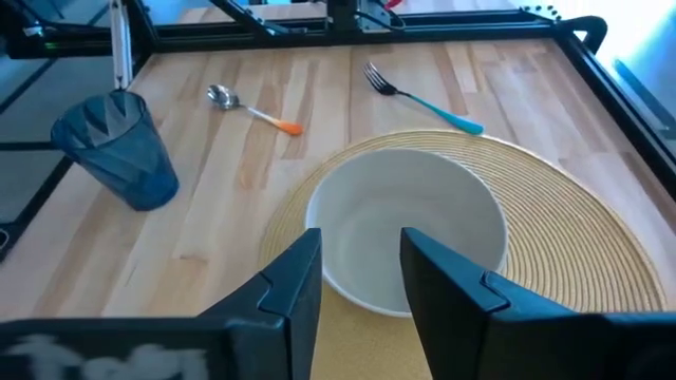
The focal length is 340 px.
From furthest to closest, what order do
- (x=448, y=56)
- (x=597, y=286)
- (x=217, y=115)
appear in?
(x=448, y=56) > (x=217, y=115) > (x=597, y=286)

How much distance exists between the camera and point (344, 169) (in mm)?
338

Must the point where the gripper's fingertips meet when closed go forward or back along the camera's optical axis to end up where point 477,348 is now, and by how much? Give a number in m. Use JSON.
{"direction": "back", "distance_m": 0.046}

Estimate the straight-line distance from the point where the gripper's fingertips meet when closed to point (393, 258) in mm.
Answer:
238

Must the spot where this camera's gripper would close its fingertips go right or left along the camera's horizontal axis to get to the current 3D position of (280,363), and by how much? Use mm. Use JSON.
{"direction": "left", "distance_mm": 19}

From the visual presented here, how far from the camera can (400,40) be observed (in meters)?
0.602

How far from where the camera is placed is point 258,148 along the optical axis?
17.92 inches

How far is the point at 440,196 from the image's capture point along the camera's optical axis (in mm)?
348

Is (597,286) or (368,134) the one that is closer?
(597,286)

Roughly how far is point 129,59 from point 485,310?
67.9 cm

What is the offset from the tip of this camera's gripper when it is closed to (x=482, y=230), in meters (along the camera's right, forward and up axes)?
(0.121, 0.199, -0.019)

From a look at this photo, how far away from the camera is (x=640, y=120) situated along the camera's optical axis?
423 mm

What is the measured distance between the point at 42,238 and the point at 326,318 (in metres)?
0.334

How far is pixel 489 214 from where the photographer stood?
0.981 ft

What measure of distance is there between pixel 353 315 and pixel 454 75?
40.4 centimetres

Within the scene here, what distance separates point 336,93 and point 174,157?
24.8 cm

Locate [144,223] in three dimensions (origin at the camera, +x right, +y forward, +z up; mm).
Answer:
(-217, 388, -39)

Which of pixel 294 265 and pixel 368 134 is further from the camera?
pixel 368 134

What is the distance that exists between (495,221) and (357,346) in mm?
158

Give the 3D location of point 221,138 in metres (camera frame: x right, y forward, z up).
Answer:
(-0.157, 0.472, 0.068)

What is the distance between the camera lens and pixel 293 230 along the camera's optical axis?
36.9cm

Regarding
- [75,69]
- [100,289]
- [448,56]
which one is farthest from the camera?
[75,69]

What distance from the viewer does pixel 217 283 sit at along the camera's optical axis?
33.6cm

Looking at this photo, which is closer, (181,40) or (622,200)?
(622,200)

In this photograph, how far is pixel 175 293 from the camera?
0.331 meters

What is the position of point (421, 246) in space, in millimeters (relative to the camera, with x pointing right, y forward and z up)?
(23, 90, -15)

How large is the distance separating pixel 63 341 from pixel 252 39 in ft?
2.148
